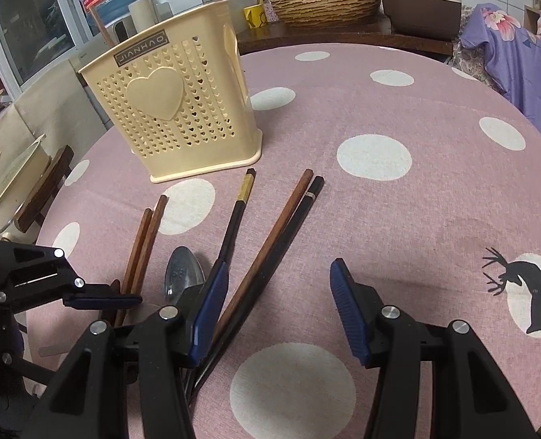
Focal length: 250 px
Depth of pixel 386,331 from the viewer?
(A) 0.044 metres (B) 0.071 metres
(B)
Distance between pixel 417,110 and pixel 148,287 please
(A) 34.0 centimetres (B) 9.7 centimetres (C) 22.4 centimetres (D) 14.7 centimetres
(A)
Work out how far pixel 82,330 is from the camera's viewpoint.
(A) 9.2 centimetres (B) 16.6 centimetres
(B)
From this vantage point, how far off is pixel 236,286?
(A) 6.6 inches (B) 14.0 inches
(A)
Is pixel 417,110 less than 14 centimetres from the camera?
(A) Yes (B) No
(B)
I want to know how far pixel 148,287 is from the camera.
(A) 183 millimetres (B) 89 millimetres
(A)
